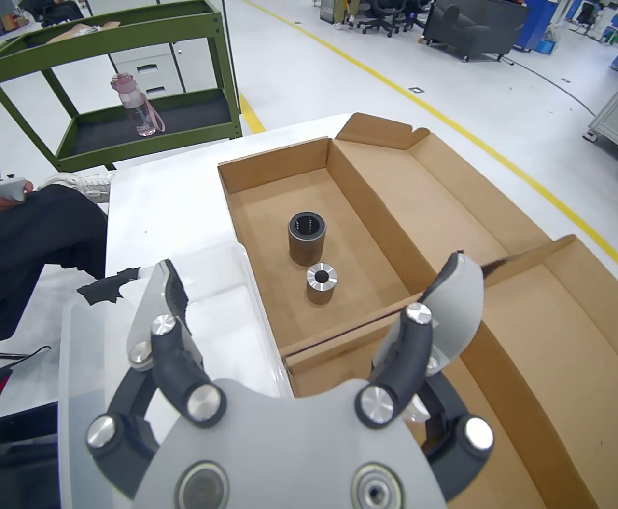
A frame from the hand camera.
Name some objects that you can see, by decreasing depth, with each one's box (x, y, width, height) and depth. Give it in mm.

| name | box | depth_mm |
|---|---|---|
| dark gray sofa | [423, 0, 105, 62] | 2026 |
| green metal cart | [0, 0, 242, 172] | 877 |
| pink water bottle | [111, 72, 54, 65] | 865 |
| white shoe | [38, 172, 77, 31] | 586 |
| brown cardboard box | [220, 114, 398, 394] | 340 |
| silver metal cylinder | [288, 212, 38, 55] | 335 |
| clear plastic bin | [58, 243, 235, 266] | 313 |
| silver metal cylinder | [307, 262, 30, 43] | 297 |

